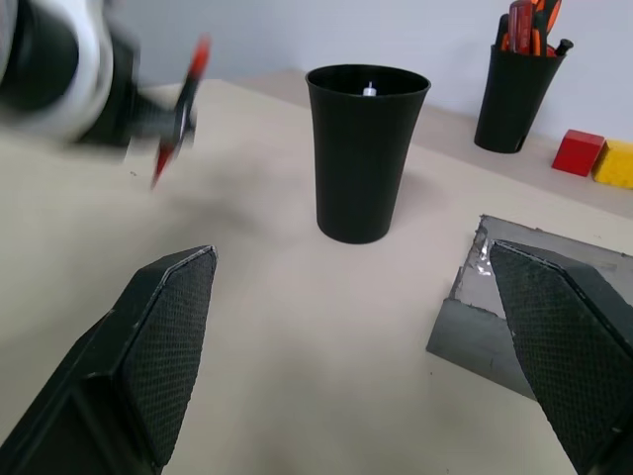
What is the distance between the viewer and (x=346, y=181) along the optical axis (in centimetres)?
26.0

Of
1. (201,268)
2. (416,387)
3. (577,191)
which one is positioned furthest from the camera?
(577,191)

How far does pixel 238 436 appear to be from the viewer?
0.552 ft

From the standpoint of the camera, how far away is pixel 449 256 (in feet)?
0.948

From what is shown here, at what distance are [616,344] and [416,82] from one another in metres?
0.246

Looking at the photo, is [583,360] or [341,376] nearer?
[583,360]

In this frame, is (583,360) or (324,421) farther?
(324,421)

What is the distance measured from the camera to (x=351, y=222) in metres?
0.281

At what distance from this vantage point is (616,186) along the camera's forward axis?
0.422 m

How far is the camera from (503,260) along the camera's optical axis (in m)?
0.097

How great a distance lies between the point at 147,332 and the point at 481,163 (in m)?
0.455

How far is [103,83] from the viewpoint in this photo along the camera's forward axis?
0.540 ft

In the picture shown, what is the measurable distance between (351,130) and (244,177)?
0.529 feet

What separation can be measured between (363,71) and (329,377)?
0.213 m

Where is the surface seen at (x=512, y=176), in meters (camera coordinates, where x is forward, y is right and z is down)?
(0.425, 0.219, -0.067)

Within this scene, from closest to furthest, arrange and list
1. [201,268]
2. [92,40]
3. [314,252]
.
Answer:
[201,268], [92,40], [314,252]

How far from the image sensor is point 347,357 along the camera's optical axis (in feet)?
0.681

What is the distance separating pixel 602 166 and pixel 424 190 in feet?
0.700

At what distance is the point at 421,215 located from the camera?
0.337 meters

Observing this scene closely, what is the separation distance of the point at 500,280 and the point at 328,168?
177 millimetres

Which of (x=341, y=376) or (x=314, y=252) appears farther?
(x=314, y=252)

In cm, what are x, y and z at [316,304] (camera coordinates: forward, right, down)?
(24.1, 0.2, 4.1)

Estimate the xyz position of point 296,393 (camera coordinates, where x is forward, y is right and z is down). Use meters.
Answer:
(0.188, -0.008, 0.075)
